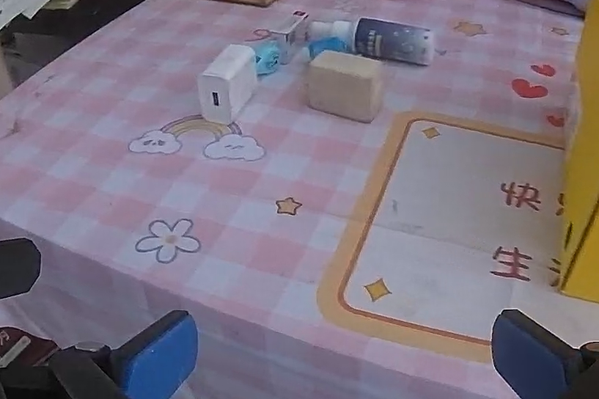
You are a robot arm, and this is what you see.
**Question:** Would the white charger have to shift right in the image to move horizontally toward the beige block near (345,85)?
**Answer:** Yes.

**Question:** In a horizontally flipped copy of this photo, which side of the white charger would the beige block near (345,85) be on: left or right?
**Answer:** Left.

